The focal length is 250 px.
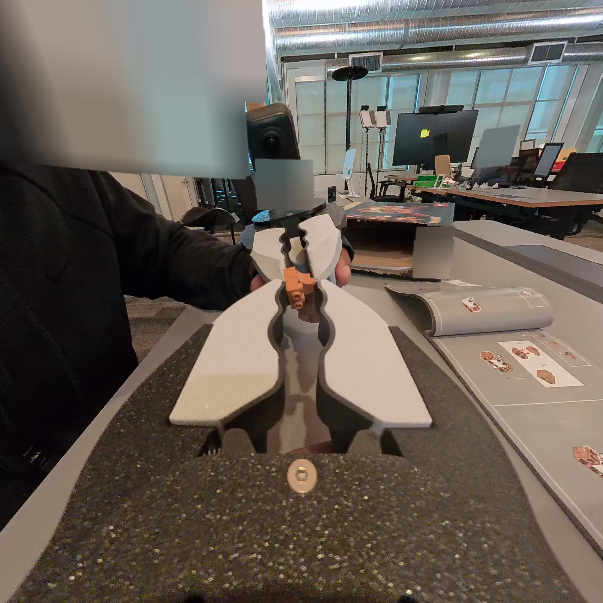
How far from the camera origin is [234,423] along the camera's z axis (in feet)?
0.211

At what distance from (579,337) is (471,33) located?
6066mm

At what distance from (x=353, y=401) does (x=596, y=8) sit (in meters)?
7.094

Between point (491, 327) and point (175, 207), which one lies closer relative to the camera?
point (491, 327)

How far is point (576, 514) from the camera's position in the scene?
0.138m

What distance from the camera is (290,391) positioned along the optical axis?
0.228 meters

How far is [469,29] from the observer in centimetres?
387.2

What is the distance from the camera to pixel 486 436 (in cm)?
6.1

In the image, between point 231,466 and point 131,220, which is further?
point 131,220

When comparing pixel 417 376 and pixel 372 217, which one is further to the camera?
pixel 372 217

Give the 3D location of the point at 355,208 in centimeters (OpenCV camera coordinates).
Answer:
(13.3, -23.2, 63.0)

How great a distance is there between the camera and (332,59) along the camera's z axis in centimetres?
490.4

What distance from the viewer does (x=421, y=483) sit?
4.9 cm

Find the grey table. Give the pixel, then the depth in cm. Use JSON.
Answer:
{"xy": [163, 342], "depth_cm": 30.3}

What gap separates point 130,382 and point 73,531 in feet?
0.792

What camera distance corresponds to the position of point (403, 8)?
3.456m

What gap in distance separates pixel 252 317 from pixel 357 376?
0.149ft

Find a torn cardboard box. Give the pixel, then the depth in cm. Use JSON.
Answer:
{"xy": [384, 247], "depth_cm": 57.9}

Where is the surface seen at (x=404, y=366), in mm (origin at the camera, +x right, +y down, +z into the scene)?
(32, 20, 79)

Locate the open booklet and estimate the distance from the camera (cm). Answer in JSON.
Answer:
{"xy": [489, 313], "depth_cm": 26.6}
